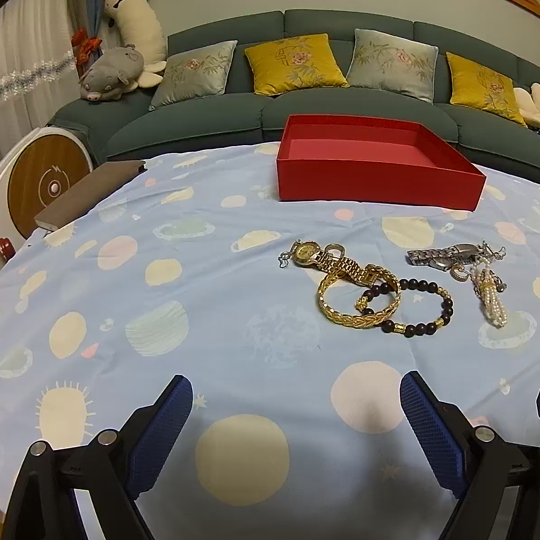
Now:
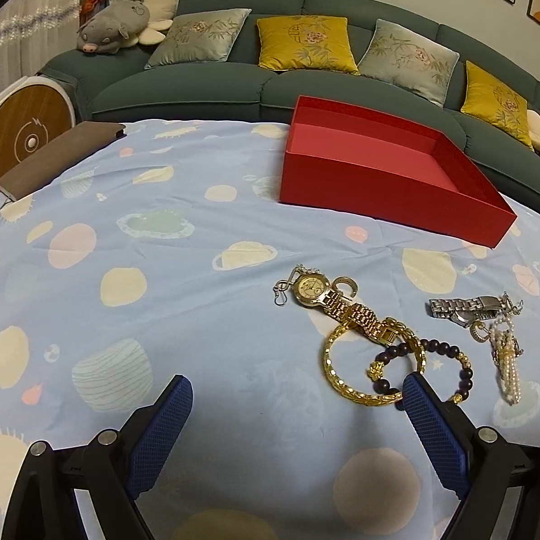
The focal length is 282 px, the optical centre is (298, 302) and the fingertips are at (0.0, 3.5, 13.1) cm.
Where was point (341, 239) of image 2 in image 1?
[331, 219]
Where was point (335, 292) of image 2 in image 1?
[325, 253]
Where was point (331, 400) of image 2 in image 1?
[325, 327]
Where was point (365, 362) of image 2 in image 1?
[353, 299]
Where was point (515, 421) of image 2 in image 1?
[505, 343]
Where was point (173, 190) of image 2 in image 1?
[195, 205]
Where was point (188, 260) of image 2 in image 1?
[212, 248]
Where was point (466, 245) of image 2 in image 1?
[446, 211]
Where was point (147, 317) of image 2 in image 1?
[182, 289]
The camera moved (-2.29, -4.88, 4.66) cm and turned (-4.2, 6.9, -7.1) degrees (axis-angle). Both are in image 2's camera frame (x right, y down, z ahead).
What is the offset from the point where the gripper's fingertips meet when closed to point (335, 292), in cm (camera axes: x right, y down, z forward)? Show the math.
Same point in image 1: (325, 253)
Lens distortion: small
Corrected for the turn = (325, 253) rotated by (4.2, -6.9, 7.1) degrees = (298, 233)
Disparity in y = 233 − 292 = -59 px
Pixels from centre = 233 − 302 = -69 px
Depth = (focal length × move down − pixels from centre × move ahead) ÷ disparity = (282 × (-4.88) − (-69) × 4.66) ÷ (-59) = (-1376.16 − (-321.54)) ÷ (-59) = -1054.62 ÷ (-59) = 17.9 cm
Right of the camera = (x − centre x) × depth ÷ focal length = (335 − 298) × 17.9 ÷ 282 = 2.3 cm
Down from the camera = (y − centre y) × depth ÷ focal length = (292 − 302) × 17.9 ÷ 282 = -0.6 cm
From the fingertips = (right, down, depth) − fingertips = (2.3, -0.6, 17.9) − (0.0, 3.5, 13.1) = (2.3, -4.1, 4.8) cm
Is that point where the fingertips would close? no
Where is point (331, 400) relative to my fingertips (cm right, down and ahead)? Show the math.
Same point in image 1: (325, 327)
Lens distortion: small
Corrected for the turn = (325, 327) rotated by (4.2, -6.9, 7.1) degrees = (289, 307)
Disparity in y = 307 − 400 = -93 px
Pixels from centre = 307 − 302 = 5 px
Depth = (focal length × move down − pixels from centre × move ahead) ÷ disparity = (282 × (-4.88) − 5 × 4.66) ÷ (-93) = (-1376.16 − 23.3) ÷ (-93) = -1399.46 ÷ (-93) = 15.0 cm
Right of the camera ≈ 1.8 cm
Down from the camera ≈ 5.5 cm
From the fingertips = (right, down, depth) − fingertips = (1.8, 5.5, 15.0) − (0.0, 3.5, 13.1) = (1.8, 2.0, 1.9) cm
Is that point where the fingertips would close? no
